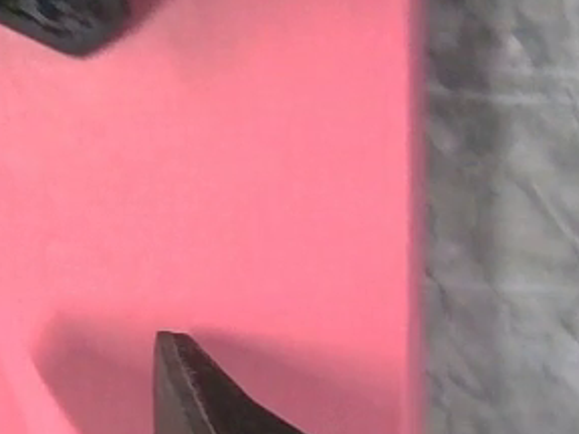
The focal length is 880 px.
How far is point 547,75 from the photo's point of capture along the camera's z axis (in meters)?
0.160

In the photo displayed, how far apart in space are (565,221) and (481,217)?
1.3 cm

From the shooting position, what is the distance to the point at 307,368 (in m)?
0.149

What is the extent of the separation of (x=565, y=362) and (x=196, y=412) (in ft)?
0.287

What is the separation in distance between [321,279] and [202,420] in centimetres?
5.2

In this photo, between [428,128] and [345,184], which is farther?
[428,128]

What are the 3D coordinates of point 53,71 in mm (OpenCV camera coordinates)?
(-41, -25, 149)

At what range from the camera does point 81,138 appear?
0.150m

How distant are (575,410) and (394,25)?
0.077 meters

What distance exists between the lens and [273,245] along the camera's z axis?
0.147 metres

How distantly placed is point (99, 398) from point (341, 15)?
7.8 cm

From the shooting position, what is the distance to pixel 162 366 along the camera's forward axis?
5.05 inches

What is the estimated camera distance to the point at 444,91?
6.44 inches

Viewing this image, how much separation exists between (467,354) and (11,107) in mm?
94

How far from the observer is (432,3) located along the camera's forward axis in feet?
0.530

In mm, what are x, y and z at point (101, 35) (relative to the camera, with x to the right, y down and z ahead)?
(-31, -29, 140)

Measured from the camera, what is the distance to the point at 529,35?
160 mm

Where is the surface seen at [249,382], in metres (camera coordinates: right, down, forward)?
(-0.007, 0.028, 0.151)

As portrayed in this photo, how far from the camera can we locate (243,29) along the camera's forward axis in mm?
142

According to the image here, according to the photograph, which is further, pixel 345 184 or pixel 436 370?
pixel 436 370
